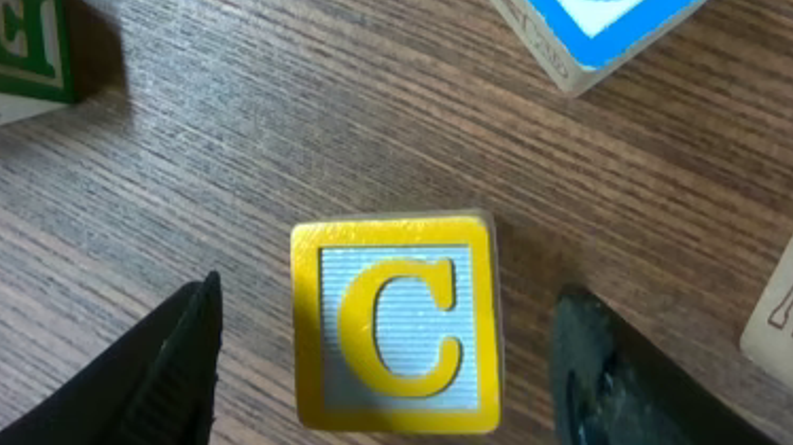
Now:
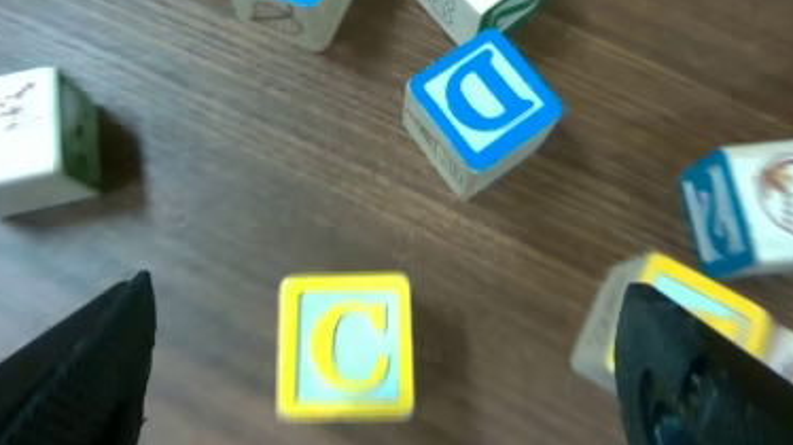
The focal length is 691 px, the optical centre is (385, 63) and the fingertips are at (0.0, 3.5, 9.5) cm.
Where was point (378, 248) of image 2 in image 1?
[444, 170]
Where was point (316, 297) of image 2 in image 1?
[345, 253]
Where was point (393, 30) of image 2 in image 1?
out of view
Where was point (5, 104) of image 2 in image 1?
out of view
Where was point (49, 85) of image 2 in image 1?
out of view
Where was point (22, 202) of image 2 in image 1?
out of view
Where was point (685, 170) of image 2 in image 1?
out of view
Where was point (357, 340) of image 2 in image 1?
[410, 318]
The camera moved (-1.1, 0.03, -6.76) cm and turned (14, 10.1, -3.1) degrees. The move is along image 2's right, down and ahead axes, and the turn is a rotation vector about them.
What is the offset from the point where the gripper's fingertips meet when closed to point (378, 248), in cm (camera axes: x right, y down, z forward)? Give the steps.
Match in image 1: (444, 170)
Lens distortion: small
With the camera's turn undone = (444, 170) rotated by (-14, -10.1, 3.1) degrees = (310, 354)
Parallax in y = 354 − 248 = 106 px
Pixels from centre = 354 − 63 = 291 px
Depth = (focal length × move down − pixels from centre × move ahead) / parallax = (691 × 0.03 − 291 × (-6.76)) / 106 = (20.73 − (-1967.16)) / 106 = 1987.89 / 106 = 18.8 cm
Right of the camera = (x − centre x) × depth / focal length = (378 − 385) × 18.8 / 691 = -0.2 cm
Down from the camera = (y − centre y) × depth / focal length = (248 − 63) × 18.8 / 691 = 5.0 cm
From the fingertips = (right, down, depth) − fingertips = (-0.2, 5.0, 18.8) − (0.0, 3.5, 9.5) = (-0.2, 1.5, 9.3) cm
Between the fingers? no
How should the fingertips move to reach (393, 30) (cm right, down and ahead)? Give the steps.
Match in image 1: out of view, so can't triangulate
Depth ≈ 21.5 cm
Right of the camera = (x − centre x) × depth / focal length = (393 − 385) × 21.5 / 691 = 0.2 cm
Down from the camera = (y − centre y) × depth / focal length = (30 − 63) × 21.5 / 691 = -1.0 cm
From the fingertips = (right, down, depth) − fingertips = (0.2, -1.0, 21.5) − (0.0, 3.5, 9.5) = (0.2, -4.5, 12.0) cm
Between the fingers? no
